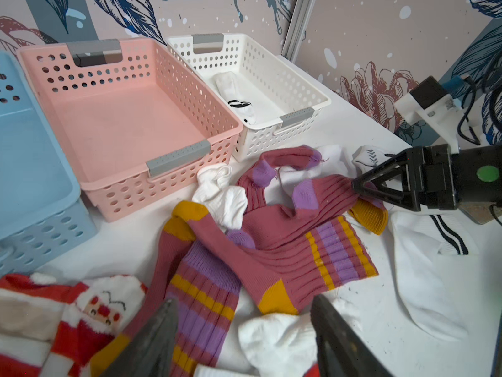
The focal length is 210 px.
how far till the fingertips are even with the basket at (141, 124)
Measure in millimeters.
322 mm
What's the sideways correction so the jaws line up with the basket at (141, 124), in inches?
7.1 in left
